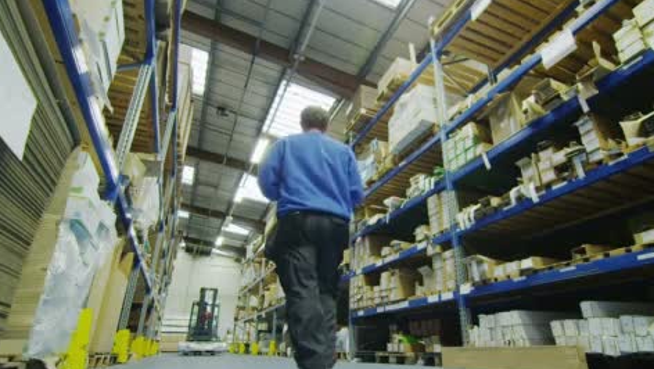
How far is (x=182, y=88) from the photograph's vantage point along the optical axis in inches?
229

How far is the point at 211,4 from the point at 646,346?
29.7 ft

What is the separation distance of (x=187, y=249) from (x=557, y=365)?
23944mm

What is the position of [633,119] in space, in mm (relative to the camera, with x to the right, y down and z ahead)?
(2247, -471, 2603)

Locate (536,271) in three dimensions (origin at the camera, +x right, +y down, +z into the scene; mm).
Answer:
(1830, 753, 3140)

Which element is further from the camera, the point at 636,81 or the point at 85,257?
the point at 636,81

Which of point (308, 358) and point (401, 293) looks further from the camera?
point (401, 293)

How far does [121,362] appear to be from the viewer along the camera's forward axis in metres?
5.12

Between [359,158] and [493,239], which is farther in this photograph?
[359,158]

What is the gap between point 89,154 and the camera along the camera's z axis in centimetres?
221

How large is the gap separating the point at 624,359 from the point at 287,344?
25.5 feet

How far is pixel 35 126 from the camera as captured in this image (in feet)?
5.04

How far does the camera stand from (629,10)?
2979 mm

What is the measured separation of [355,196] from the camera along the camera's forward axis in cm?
260

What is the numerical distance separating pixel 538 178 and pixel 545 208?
404 mm

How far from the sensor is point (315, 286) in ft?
6.81

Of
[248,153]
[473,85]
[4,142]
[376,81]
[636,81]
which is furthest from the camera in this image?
[248,153]

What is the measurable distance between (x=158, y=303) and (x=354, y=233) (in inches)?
259

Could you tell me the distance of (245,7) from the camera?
8.38m

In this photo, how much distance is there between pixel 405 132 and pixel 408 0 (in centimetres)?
367

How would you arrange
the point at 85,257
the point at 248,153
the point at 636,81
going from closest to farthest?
1. the point at 85,257
2. the point at 636,81
3. the point at 248,153

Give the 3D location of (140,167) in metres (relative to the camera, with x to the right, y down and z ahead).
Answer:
(-1.99, -0.18, 4.23)

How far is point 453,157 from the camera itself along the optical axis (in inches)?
174
